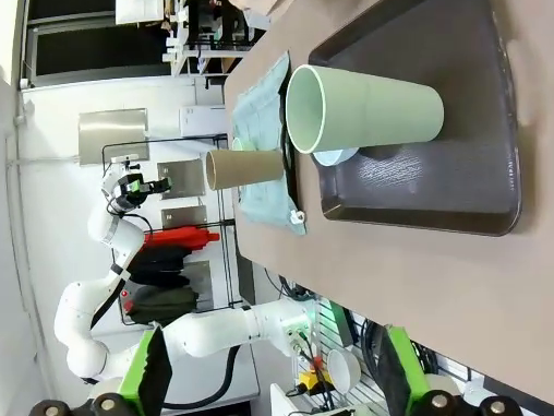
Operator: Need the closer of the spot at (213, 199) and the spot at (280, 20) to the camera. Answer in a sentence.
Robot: The spot at (280, 20) is nearer.
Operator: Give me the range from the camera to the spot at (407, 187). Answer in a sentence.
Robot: The camera is 19.1 in from the spot at (407, 187).
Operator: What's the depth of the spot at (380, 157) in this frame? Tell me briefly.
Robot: Depth: 21.1 in.
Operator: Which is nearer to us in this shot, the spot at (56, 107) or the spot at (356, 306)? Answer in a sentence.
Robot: The nearer one is the spot at (356, 306).
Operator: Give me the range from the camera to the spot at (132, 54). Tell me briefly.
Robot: Close to 169.8 in.
